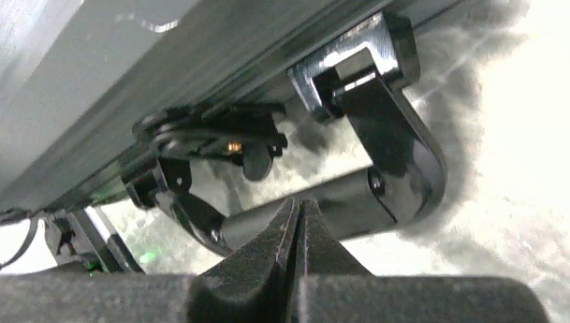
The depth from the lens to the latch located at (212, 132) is 0.137 metres.
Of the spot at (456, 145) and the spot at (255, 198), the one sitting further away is the spot at (255, 198).
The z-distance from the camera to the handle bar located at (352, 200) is 0.146 metres.
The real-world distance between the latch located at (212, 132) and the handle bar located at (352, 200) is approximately 0.054 metres.
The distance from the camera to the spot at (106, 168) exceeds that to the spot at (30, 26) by 0.068 metres.
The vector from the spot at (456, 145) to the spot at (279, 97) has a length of 0.066 metres.
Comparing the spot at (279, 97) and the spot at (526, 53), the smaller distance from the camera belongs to the spot at (526, 53).
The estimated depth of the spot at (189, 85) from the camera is 0.113 metres.
